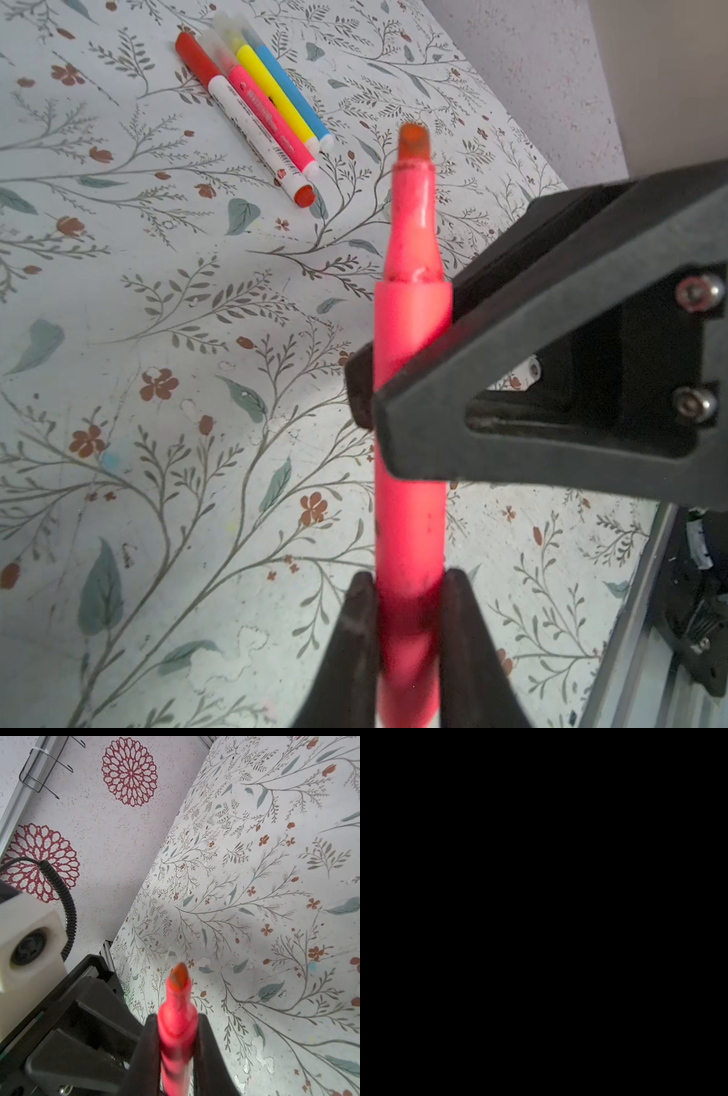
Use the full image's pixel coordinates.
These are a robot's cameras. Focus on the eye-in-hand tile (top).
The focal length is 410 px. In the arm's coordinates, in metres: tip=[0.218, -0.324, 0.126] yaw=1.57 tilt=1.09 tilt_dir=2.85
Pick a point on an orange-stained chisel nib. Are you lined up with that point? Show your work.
Orange-stained chisel nib: at (412, 141)
Going straight down, the gripper lands at: (278, 613)
Error right in the image ≈ -0.026 m (as if seen from straight overhead; perspective puts the point's pixel right of the landing spot)
Error up in the image ≈ 0.077 m
Image right, in the arm's axes = (cos(yaw), sin(yaw)) = (cos(1.57), sin(1.57)) = (0.001, 1.000)
Image up, in the arm's axes = (-sin(yaw), cos(yaw)) = (-1.000, 0.001)
Move = error right × image right + error up × image up = -0.026 × (0.001, 1.000) + 0.077 × (-1.000, 0.001) = (-0.077, -0.026) m
New position = tip + move = (0.218, -0.324) + (-0.077, -0.026) = (0.141, -0.350) m
Length of the move = √((-0.077)² + (-0.026)²) = 0.081 m
Lined up (within 0.02 m)? 0.081 ≥ 0.02, so no
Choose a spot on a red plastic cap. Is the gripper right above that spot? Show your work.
Red plastic cap: at (190, 50)
Going straight down, the gripper lands at: (278, 613)
Error right in the image ≈ -0.121 m
Error up in the image ≈ 0.330 m
Image right, in the arm's axes = (cos(yaw), sin(yaw)) = (cos(1.57), sin(1.57)) = (0.001, 1.000)
Image up, in the arm's axes = (-sin(yaw), cos(yaw)) = (-1.000, 0.001)
Move = error right × image right + error up × image up = -0.121 × (0.001, 1.000) + 0.330 × (-1.000, 0.001) = (-0.330, -0.121) m
New position = tip + move = (0.218, -0.324) + (-0.330, -0.121) = (-0.112, -0.445) m
Length of the move = √((-0.330)² + (-0.121)²) = 0.351 m
Lined up (within 0.02 m)? 0.351 ≥ 0.02, so no
